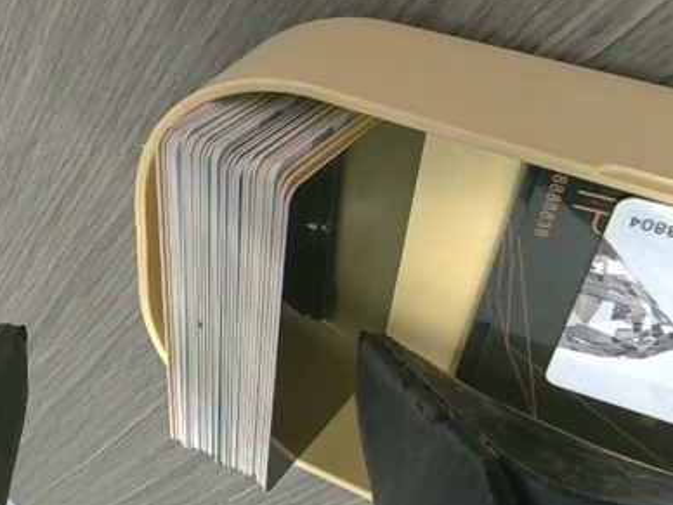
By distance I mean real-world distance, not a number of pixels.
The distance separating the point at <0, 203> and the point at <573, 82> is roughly 18.9 cm.
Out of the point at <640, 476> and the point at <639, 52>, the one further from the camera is the point at <639, 52>.
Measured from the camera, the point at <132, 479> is 31.8 cm away.
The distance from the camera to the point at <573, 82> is 14.0 cm.
